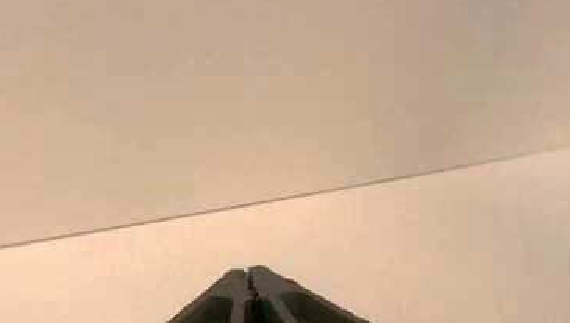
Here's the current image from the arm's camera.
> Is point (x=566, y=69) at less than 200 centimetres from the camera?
Yes
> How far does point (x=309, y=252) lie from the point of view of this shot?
72.0 centimetres
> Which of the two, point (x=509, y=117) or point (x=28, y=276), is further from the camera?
Point (x=509, y=117)
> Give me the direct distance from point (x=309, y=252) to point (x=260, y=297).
60.0 centimetres
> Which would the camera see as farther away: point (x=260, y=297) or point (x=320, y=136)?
Point (x=320, y=136)
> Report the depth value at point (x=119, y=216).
73.3 centimetres
